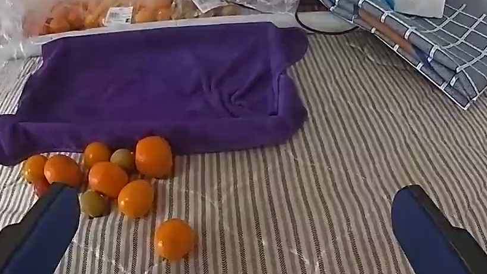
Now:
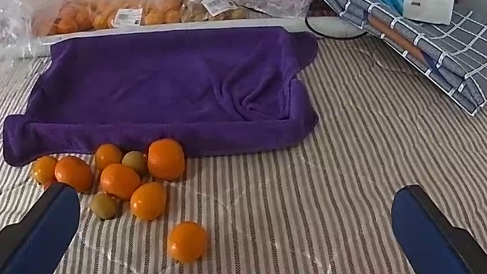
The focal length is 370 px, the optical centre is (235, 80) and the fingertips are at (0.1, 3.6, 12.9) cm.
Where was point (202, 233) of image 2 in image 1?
[189, 230]
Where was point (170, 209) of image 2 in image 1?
[158, 206]
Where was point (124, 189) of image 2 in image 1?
[112, 187]
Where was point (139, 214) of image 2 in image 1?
[127, 212]
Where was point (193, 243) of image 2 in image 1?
[180, 241]
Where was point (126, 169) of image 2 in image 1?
[113, 166]
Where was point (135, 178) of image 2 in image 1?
[123, 175]
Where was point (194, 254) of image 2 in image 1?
[181, 251]
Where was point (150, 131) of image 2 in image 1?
[139, 128]
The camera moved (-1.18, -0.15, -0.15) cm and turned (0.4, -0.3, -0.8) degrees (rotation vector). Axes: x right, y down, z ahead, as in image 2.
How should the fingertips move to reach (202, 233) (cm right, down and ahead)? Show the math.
Match in image 1: (189, 230)
Lens distortion: too large to triangulate
Depth: about 29.0 cm
Right of the camera: about -2.8 cm
Down from the camera: about 12.8 cm
From the fingertips = (right, down, depth) - fingertips = (-2.8, 12.8, 29.0) - (0.1, 3.6, 12.9) = (-2.9, 9.2, 16.1) cm
Between the fingers? no
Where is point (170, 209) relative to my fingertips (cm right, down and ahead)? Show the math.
Match in image 1: (158, 206)
Lens distortion: too large to triangulate
Depth: about 33.7 cm
Right of the camera: about -6.3 cm
Down from the camera: about 12.4 cm
From the fingertips = (right, down, depth) - fingertips = (-6.3, 12.4, 33.7) - (0.1, 3.6, 12.9) = (-6.4, 8.8, 20.8) cm
Between the fingers? no
